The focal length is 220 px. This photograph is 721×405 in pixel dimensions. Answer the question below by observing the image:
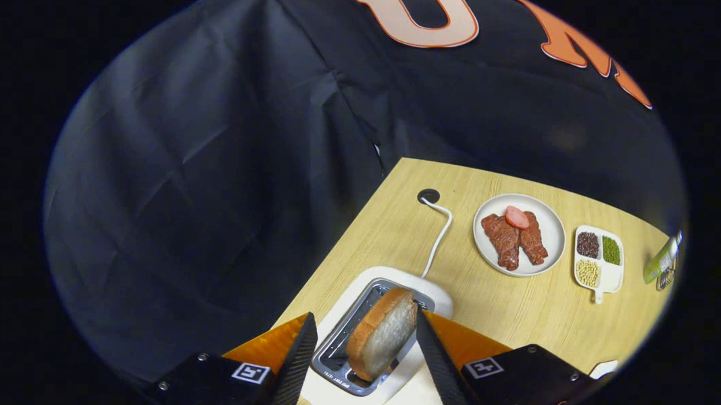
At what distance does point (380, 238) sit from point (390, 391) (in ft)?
1.196

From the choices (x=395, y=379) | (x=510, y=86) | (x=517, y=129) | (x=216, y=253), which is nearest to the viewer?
(x=395, y=379)

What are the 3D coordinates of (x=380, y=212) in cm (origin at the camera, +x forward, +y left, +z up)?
(53.4, -4.7, -2.9)

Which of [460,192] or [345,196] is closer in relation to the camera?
[460,192]

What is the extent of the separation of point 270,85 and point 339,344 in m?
0.786

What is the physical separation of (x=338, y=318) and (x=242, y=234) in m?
0.590

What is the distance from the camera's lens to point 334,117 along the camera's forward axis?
76.2 cm

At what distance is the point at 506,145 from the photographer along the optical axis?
1.783ft

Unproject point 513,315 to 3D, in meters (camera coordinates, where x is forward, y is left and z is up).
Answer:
(0.255, -0.256, -0.206)

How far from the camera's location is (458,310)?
0.302m

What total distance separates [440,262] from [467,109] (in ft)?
1.669

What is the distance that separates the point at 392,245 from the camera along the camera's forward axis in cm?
45.1

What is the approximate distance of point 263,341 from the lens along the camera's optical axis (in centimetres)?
8.7

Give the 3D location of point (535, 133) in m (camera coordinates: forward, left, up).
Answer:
(0.435, -0.470, 0.236)

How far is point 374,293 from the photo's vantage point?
221 millimetres

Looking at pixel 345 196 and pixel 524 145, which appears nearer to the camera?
pixel 524 145

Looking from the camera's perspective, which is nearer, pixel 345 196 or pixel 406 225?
pixel 406 225

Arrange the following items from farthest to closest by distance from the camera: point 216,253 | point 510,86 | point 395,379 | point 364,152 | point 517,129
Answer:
point 364,152 → point 216,253 → point 517,129 → point 510,86 → point 395,379

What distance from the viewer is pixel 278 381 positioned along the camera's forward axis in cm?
5.5

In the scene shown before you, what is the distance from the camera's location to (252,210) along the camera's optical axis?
0.678 metres

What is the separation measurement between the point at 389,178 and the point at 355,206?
385 millimetres

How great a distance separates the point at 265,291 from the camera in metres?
0.769

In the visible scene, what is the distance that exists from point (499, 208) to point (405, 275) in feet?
1.042
